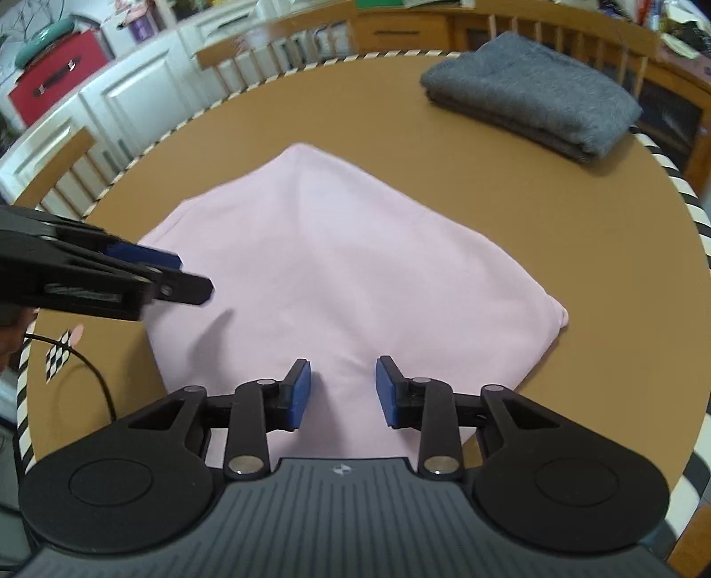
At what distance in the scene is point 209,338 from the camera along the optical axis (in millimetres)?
179

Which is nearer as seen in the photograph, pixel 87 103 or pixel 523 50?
pixel 523 50

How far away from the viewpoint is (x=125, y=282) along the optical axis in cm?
11.5

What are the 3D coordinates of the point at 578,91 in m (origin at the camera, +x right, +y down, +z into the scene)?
(0.267, -0.226, 0.256)

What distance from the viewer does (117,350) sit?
0.784ft

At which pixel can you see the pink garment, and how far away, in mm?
(356, 267), 177 mm

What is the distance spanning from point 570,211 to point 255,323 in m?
0.243

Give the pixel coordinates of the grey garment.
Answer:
(533, 94)

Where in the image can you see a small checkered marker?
(58, 356)

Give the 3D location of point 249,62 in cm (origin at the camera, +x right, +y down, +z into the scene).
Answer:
(-27.5, -66.5, 77.5)

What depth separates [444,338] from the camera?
146 mm

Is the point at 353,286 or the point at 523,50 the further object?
the point at 523,50

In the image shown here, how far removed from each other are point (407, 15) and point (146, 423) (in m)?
1.110

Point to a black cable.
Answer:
(101, 377)

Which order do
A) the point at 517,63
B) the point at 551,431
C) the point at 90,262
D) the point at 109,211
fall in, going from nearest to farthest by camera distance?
the point at 551,431
the point at 90,262
the point at 517,63
the point at 109,211

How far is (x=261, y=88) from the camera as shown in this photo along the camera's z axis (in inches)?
22.87

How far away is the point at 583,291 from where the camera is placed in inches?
6.80

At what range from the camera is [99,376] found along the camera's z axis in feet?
0.740

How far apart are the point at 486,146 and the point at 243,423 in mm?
318

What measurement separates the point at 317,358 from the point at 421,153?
23.2 cm

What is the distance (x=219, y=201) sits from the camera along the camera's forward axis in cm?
28.2
